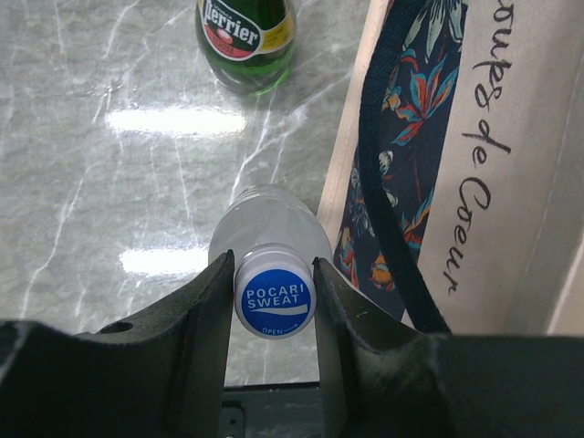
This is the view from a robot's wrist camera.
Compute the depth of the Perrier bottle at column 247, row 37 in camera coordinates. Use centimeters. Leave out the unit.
19.4
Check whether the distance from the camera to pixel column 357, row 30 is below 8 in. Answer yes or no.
No.
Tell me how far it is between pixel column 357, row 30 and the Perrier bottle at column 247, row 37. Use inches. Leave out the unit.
6.5
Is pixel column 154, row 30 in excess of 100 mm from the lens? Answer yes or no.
Yes.
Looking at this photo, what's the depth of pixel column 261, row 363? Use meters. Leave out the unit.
0.353
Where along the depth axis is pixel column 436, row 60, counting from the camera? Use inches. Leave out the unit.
7.8
